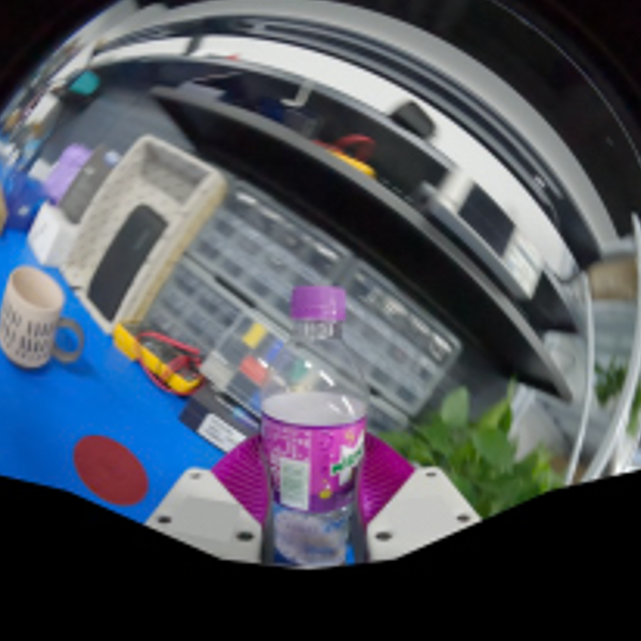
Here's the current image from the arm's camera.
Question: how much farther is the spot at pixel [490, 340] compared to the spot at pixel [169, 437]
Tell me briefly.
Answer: Just about 0.248 metres.

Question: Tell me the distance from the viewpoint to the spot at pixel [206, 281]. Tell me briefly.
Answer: Roughly 0.480 metres.

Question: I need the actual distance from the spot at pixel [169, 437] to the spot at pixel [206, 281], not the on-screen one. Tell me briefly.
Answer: approx 0.294 metres

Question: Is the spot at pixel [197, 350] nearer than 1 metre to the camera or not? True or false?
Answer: True

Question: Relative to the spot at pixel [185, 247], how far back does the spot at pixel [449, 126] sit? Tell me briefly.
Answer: By about 0.138 metres.

